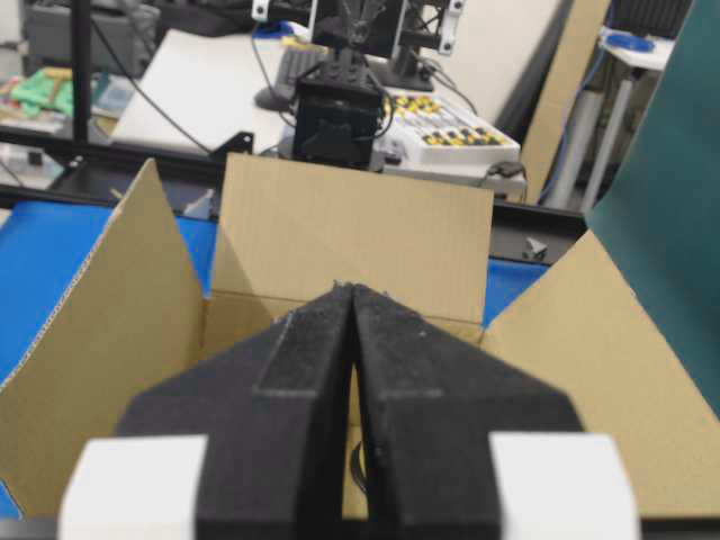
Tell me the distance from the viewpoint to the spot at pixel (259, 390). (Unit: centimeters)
Roughly 9.3cm.
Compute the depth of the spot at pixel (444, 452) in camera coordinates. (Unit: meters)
The spot at pixel (444, 452) sits about 0.081m away.
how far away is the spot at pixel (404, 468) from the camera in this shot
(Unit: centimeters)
7.6cm.
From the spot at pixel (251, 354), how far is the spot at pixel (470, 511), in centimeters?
Roughly 4.6cm.
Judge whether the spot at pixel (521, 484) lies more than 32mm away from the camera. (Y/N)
Y
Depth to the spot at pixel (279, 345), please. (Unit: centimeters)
I'd estimate 11.3cm.
